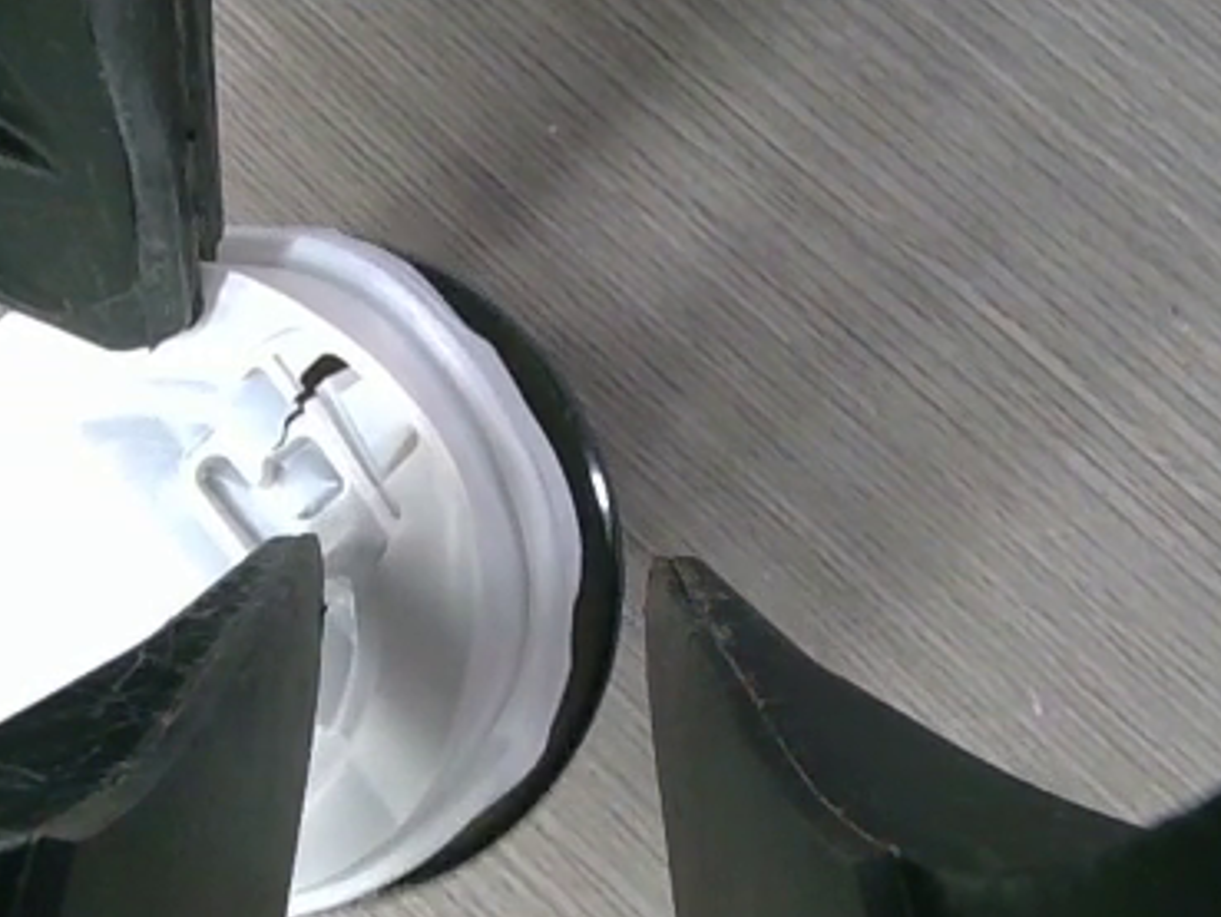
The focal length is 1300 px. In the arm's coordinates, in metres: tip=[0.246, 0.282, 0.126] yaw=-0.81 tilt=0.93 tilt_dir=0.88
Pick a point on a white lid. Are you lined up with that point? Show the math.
White lid: at (87, 484)
Going straight down, the gripper lands at: (476, 588)
Error right in the picture ≈ -0.050 m
Error up in the picture ≈ 0.012 m
Picture right, in the arm's axes = (cos(yaw), sin(yaw)) = (cos(-0.81), sin(-0.81)) = (0.689, -0.724)
Picture up, in the arm's axes = (-sin(yaw), cos(yaw)) = (0.724, 0.689)
Move = error right × picture right + error up × picture up = -0.050 × (0.689, -0.724) + 0.012 × (0.724, 0.689) = (-0.026, 0.044) m
Target = tip + move = (0.246, 0.282) + (-0.026, 0.044) = (0.220, 0.326) m
Length of the move = √((-0.026)² + 0.044²) = 0.051 m
Lined up (within 0.02 m)? 0.051 ≥ 0.02, so no
